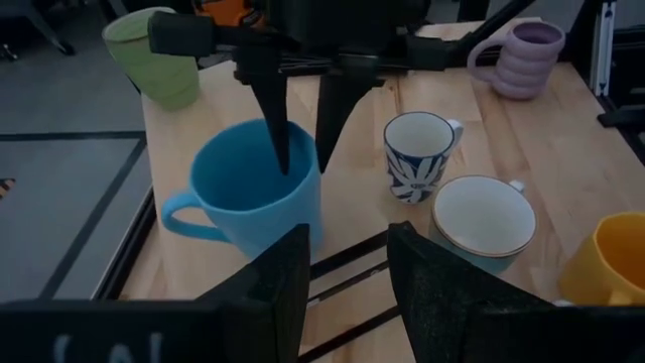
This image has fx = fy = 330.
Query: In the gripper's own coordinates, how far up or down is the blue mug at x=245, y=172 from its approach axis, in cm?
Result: down 2.1
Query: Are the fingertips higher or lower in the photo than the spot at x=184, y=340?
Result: higher
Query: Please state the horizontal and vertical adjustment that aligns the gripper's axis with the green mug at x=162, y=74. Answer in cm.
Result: left 21.0 / up 4.7
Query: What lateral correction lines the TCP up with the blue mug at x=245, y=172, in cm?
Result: left 7.1
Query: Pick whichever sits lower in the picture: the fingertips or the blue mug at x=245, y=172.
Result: the fingertips
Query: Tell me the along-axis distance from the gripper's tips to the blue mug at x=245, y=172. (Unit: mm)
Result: 138
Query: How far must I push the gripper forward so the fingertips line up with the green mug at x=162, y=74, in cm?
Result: 32.2
